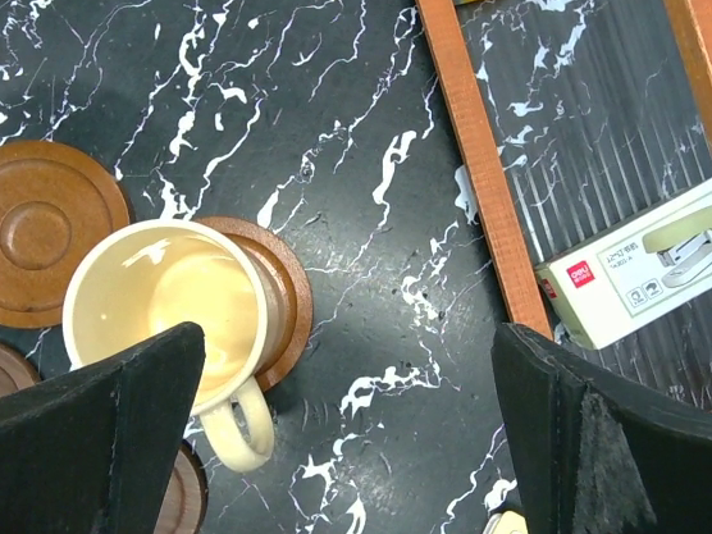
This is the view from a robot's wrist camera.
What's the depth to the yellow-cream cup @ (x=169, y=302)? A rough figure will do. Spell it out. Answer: Twenty-nine centimetres.
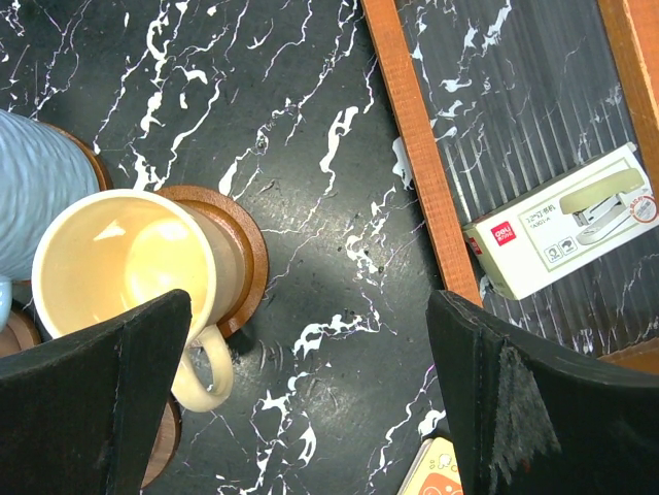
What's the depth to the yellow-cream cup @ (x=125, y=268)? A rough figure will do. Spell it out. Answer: Twenty-four centimetres.
